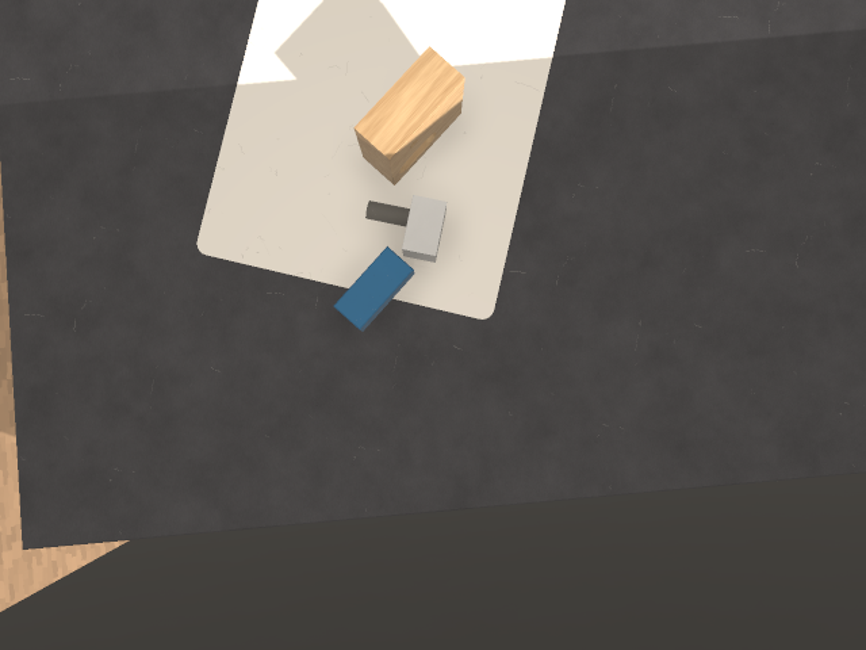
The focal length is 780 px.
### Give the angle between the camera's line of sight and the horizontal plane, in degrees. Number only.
87

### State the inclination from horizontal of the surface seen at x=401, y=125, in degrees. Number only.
0

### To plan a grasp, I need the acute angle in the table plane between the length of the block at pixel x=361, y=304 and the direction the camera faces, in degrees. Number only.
40

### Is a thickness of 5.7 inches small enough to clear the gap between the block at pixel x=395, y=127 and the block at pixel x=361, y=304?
no

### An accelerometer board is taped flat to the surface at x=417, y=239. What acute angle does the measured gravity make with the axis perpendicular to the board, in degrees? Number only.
0

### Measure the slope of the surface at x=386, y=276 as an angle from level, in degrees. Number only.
0

